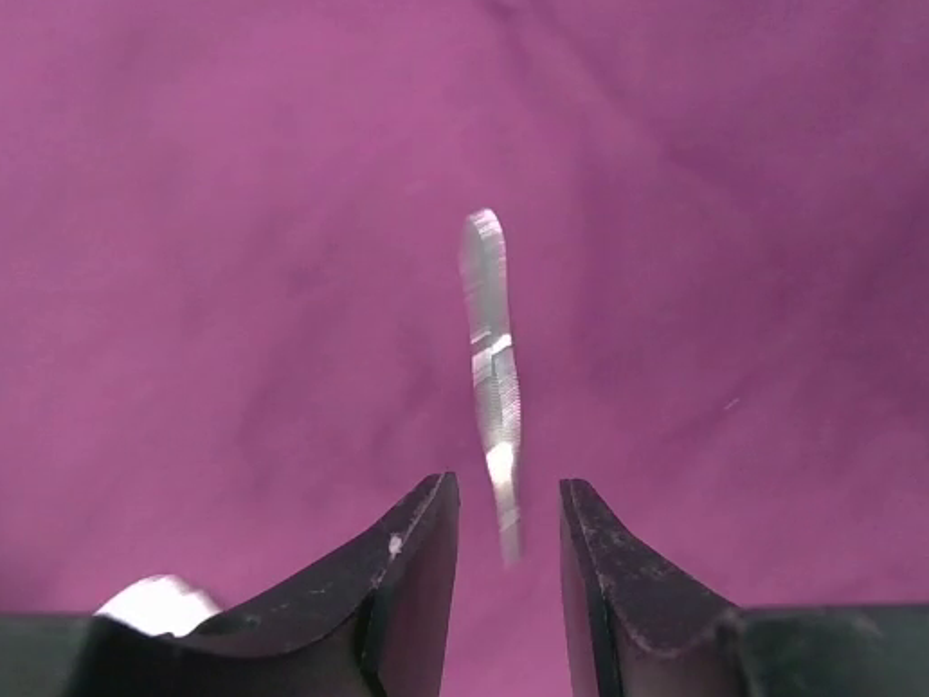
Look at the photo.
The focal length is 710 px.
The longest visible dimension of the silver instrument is 10.1 cm.
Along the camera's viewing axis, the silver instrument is 18.2 cm out.
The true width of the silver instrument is 1.2 cm.
